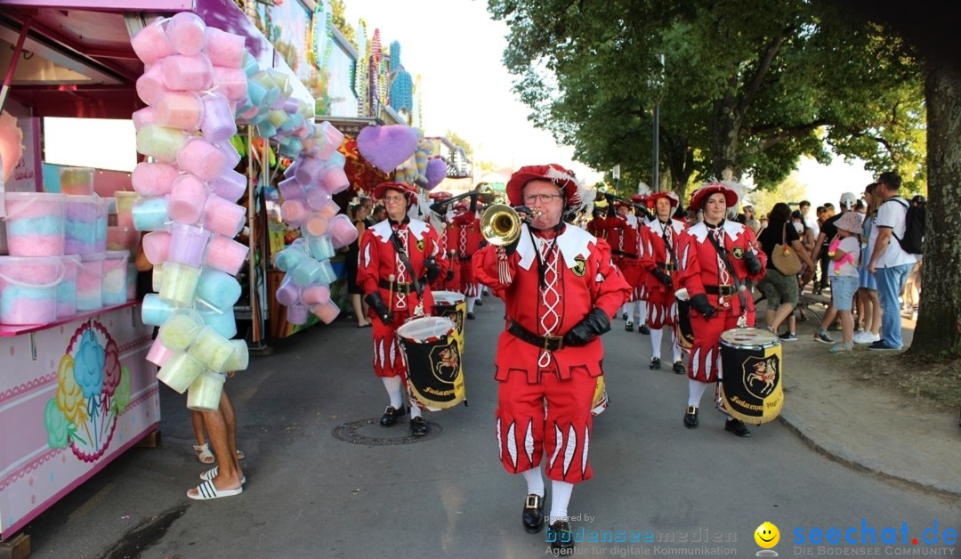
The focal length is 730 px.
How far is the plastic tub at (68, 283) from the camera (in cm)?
416.8
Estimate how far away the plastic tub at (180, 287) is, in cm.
425.0
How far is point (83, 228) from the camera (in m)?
4.40
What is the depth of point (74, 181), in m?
5.07
